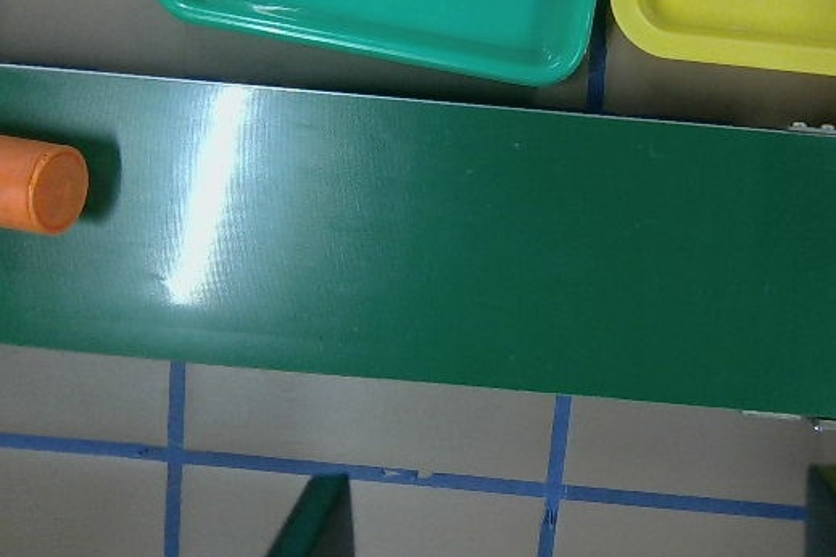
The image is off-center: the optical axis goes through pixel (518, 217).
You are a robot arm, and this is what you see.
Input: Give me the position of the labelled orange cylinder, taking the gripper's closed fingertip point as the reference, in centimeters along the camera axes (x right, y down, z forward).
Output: [-24.5, -7.8, 20.7]
